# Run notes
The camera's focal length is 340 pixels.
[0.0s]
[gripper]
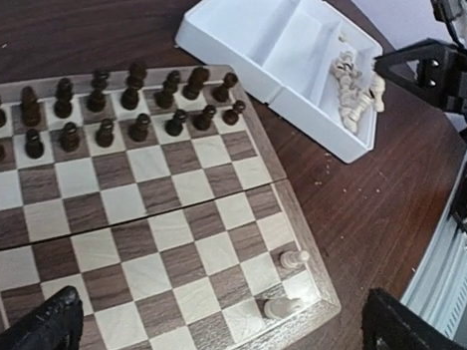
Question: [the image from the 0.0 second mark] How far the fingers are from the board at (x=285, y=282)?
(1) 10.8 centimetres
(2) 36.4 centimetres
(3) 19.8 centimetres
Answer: 3

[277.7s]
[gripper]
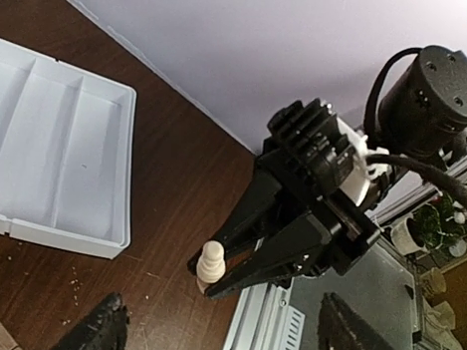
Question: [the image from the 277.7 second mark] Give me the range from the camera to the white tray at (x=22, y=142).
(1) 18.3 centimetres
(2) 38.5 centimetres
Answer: 2

